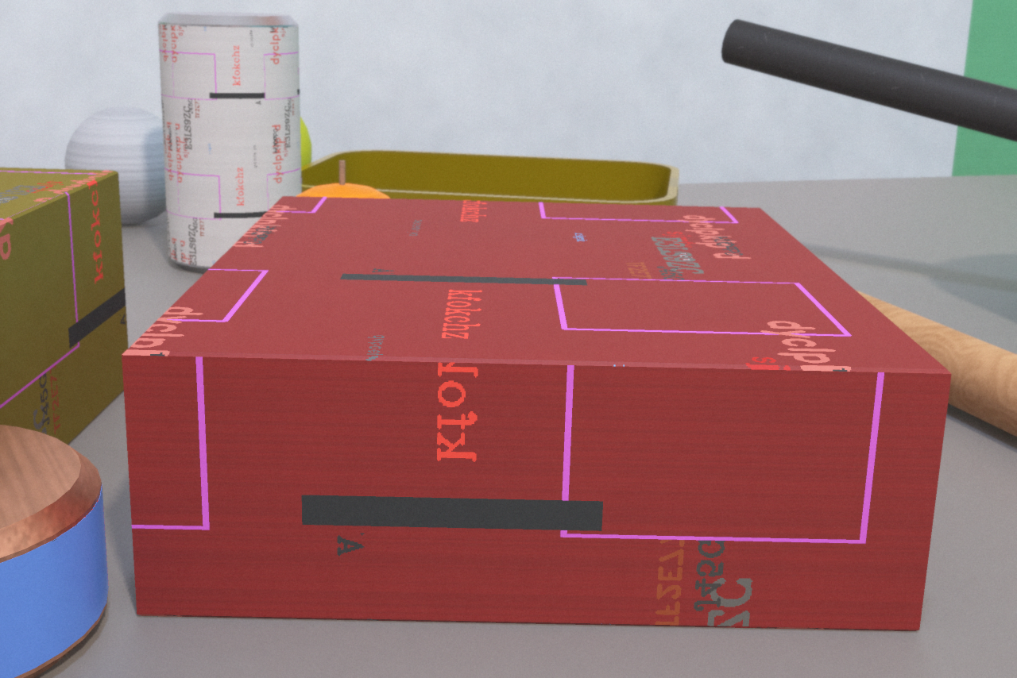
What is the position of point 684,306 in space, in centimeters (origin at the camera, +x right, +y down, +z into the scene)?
(4.4, -0.8, 32.1)

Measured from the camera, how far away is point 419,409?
0.274 metres

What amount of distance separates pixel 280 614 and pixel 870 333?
0.151 meters

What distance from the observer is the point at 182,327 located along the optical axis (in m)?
0.289

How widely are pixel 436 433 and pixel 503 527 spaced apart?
26 mm

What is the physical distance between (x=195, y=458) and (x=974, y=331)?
1.263 ft

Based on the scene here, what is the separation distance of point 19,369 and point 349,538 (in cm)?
12.5

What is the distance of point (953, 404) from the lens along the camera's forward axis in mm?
437

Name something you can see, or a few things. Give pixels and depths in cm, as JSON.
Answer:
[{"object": "ball", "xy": [125, 153], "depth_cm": 69.7}, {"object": "box", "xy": [531, 424], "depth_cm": 27.5}]

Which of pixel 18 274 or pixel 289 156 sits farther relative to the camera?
pixel 289 156

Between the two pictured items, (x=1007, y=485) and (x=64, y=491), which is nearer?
(x=64, y=491)

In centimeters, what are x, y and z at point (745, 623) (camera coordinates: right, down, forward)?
(5.4, 6.4, 28.8)

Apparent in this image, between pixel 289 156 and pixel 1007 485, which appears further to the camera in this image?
pixel 289 156

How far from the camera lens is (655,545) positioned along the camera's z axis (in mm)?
283

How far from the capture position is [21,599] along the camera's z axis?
25.0cm

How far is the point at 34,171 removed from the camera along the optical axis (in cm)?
41.9

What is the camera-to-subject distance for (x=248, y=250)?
372 mm

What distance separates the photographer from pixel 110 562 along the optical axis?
31.3 centimetres
